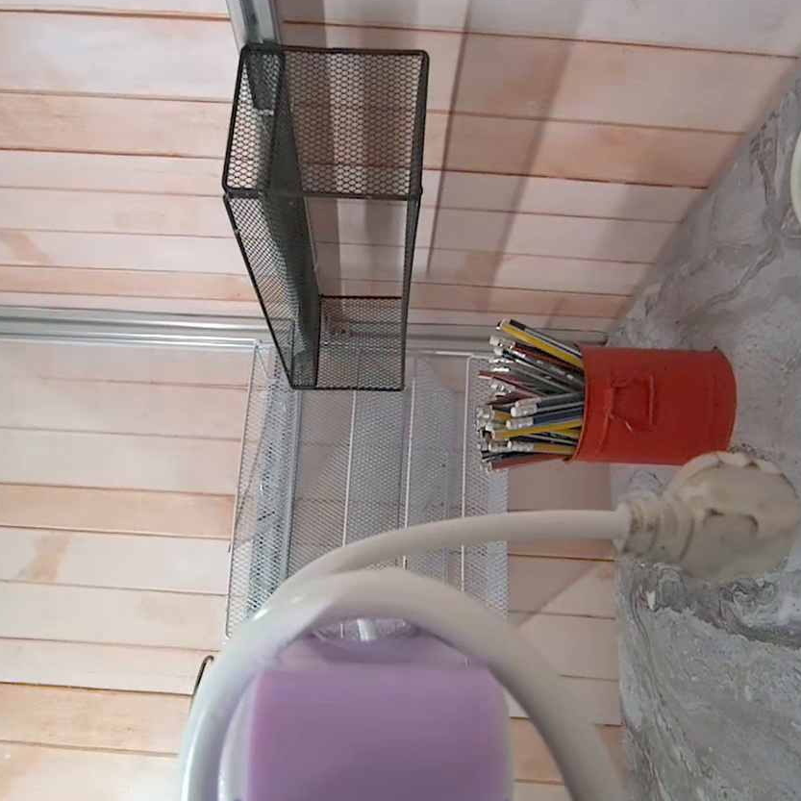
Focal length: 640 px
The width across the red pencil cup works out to 11.5 cm.
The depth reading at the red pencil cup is 49.6 cm.
